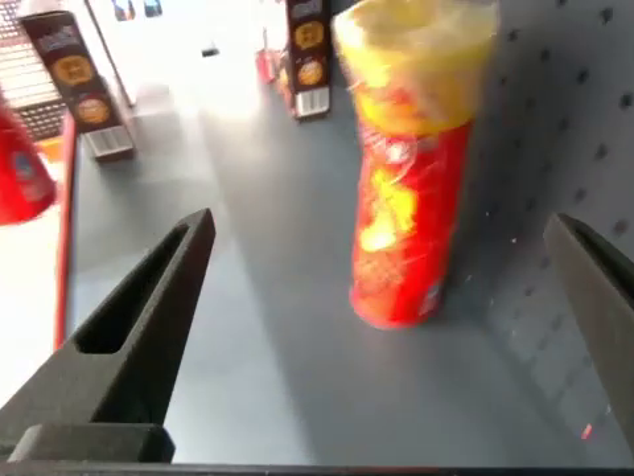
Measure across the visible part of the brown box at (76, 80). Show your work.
True span ≈ 3.9 cm
Endpoints: (58, 90), (96, 70)
Apparent span = √((96 - 58)² + (90 - 70)²) = 43 px
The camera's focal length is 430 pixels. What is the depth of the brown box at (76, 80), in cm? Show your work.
Depth = focal length × true span / apparent span = 430 × 3.9 / 43 = 39.0 cm
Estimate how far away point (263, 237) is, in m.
0.396
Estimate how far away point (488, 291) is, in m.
0.313
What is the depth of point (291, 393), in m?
0.298
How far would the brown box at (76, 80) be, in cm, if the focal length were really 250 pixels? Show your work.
Depth = focal length × true span / apparent span = 250 × 3.9 / 43 = 22.7 cm
